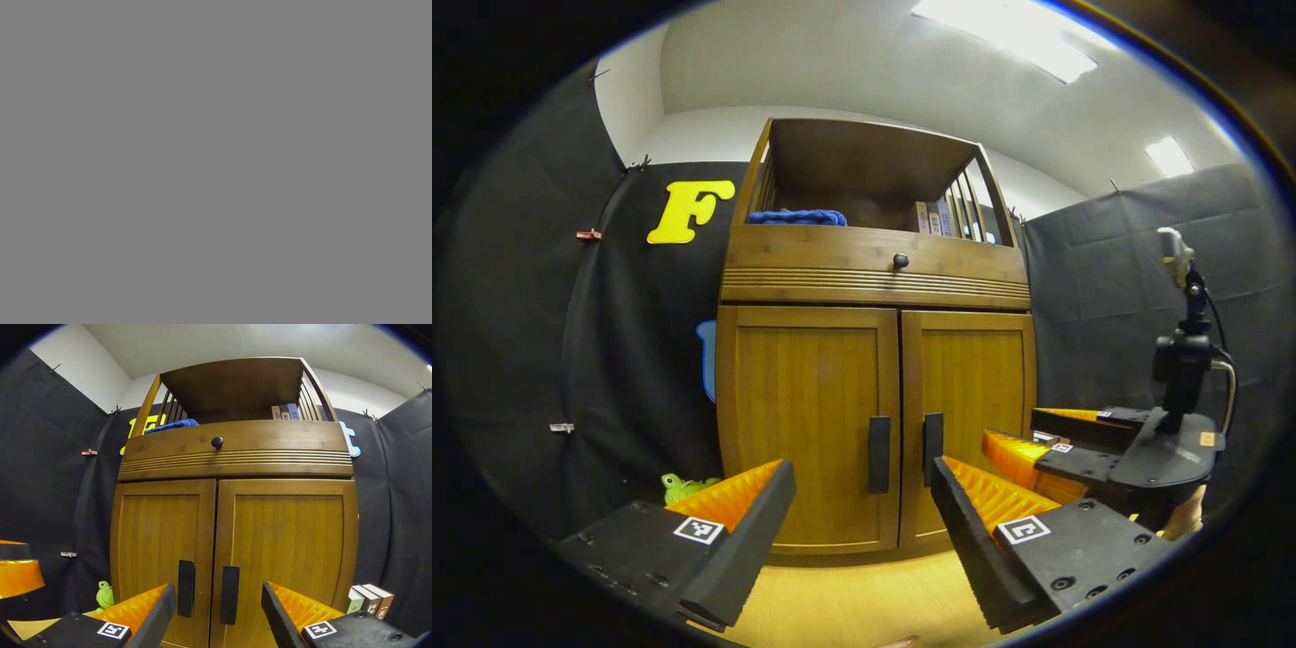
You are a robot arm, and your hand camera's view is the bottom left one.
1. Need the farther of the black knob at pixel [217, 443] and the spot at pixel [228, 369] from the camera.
the spot at pixel [228, 369]
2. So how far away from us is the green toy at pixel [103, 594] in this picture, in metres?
0.425 m
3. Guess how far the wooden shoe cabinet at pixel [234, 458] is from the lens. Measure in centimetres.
37.4 cm
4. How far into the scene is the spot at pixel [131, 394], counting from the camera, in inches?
75.9 in
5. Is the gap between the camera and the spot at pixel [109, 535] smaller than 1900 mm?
yes
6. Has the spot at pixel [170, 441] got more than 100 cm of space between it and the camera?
no
